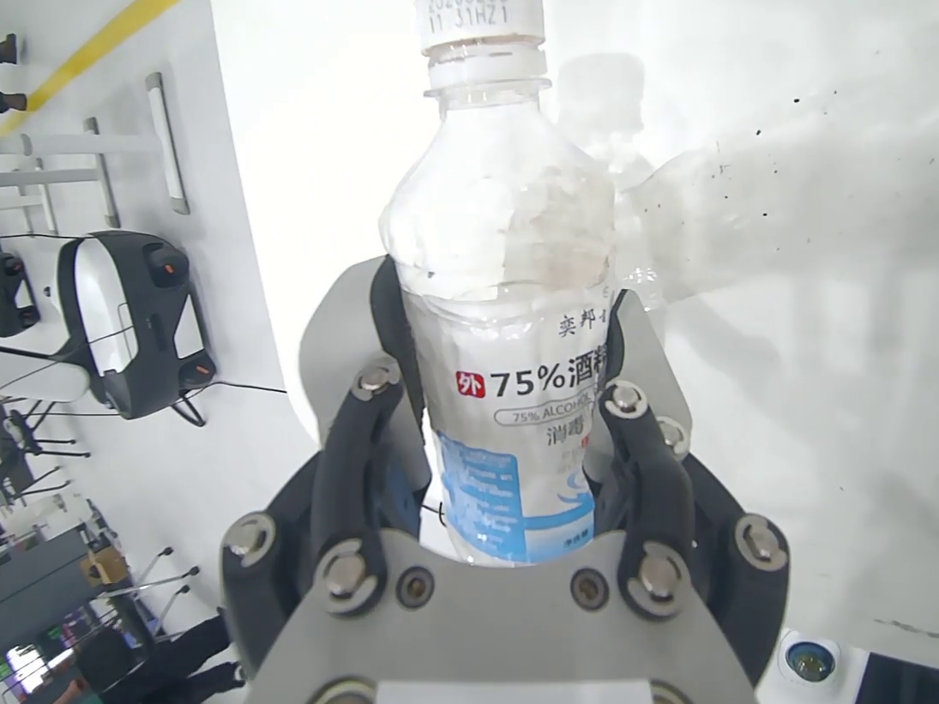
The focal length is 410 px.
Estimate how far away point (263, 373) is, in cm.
147.2
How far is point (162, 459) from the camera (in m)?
2.165
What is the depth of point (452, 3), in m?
0.085
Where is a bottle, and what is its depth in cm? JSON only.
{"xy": [495, 229], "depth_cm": 8.8}
